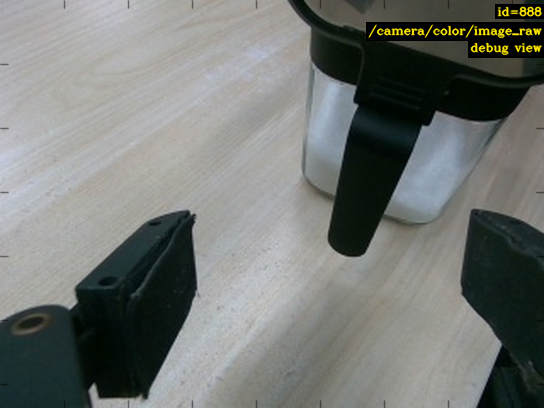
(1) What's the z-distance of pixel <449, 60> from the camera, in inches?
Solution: 3.3 inches
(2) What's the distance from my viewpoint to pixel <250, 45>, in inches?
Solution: 10.0 inches
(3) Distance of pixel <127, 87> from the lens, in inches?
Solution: 8.9 inches
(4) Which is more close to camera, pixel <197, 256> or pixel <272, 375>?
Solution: pixel <272, 375>
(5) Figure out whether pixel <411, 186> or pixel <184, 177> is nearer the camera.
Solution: pixel <411, 186>
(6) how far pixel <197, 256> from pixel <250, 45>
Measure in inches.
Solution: 6.3 inches
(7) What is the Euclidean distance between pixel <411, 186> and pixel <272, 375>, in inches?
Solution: 3.6 inches
